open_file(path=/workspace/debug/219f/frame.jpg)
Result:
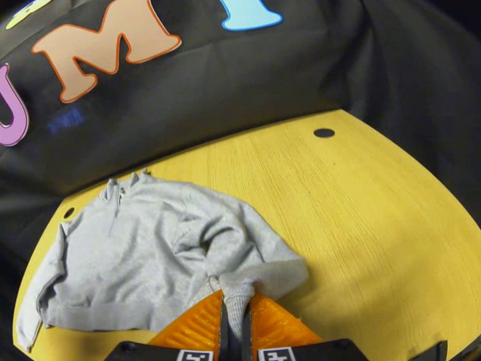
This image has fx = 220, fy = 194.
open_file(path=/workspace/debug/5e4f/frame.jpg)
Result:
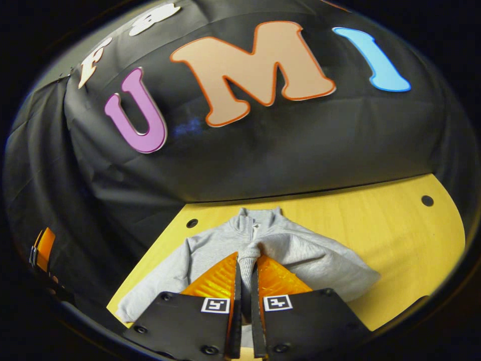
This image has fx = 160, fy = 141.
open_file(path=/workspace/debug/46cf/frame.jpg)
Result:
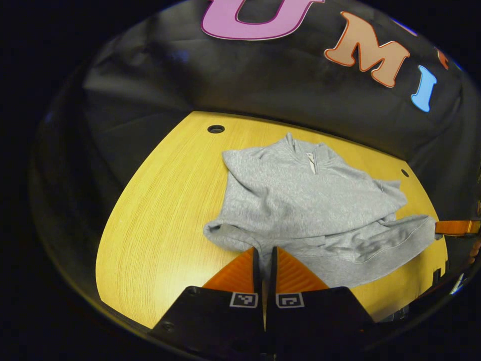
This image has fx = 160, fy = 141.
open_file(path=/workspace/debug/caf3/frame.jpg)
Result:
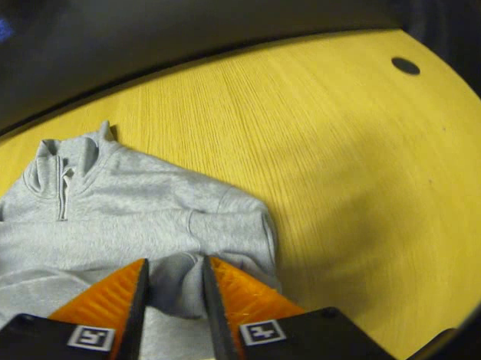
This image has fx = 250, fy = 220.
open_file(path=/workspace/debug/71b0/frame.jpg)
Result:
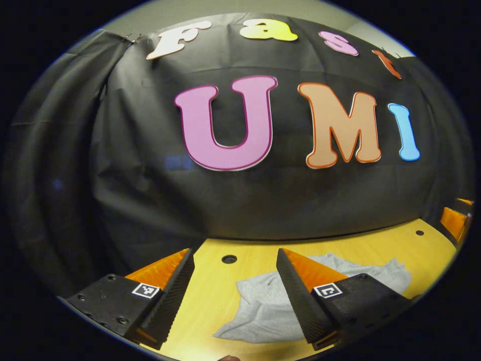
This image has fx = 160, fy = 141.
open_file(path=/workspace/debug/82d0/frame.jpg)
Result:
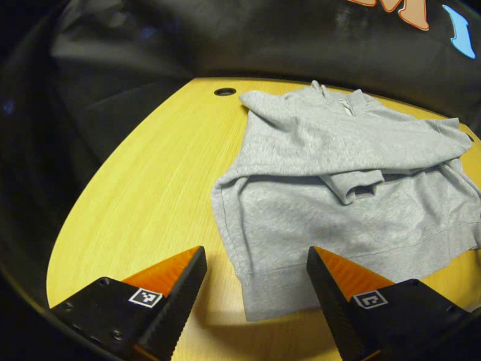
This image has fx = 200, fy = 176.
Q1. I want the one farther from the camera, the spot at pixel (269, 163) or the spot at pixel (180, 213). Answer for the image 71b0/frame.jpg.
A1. the spot at pixel (180, 213)

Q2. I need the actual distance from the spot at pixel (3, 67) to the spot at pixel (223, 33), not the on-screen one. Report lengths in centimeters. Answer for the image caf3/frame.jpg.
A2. 34.1 centimetres

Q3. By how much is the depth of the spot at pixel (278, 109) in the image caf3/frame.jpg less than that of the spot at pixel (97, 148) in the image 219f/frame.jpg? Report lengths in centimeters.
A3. 25.3 centimetres

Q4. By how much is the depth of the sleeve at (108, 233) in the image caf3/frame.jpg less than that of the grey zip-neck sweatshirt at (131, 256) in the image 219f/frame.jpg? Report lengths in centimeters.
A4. 10.9 centimetres

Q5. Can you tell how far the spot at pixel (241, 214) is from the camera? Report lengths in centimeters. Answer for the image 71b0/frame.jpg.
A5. 51.0 centimetres

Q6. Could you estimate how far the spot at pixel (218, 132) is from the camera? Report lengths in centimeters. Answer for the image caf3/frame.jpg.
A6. 30.4 centimetres

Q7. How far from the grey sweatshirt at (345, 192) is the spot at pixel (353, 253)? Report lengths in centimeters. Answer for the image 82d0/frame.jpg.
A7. 7.1 centimetres

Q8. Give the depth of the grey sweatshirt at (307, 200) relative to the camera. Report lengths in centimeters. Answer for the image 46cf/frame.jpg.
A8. 27.5 centimetres

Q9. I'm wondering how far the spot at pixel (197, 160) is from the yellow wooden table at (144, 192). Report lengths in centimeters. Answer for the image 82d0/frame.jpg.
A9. 8.8 centimetres

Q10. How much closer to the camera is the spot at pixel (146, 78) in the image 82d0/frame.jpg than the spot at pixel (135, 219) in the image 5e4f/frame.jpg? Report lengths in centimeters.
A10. 23.5 centimetres

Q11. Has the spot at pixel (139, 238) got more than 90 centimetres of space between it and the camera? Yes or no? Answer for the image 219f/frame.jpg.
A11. no

